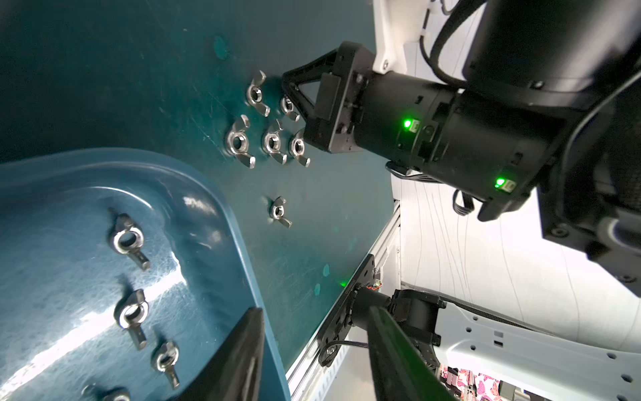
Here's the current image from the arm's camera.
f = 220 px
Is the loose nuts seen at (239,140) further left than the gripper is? Yes
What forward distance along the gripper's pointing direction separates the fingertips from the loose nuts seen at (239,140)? 127 mm
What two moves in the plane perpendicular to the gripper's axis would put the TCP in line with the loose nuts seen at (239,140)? Left: 67 mm, up: 41 mm
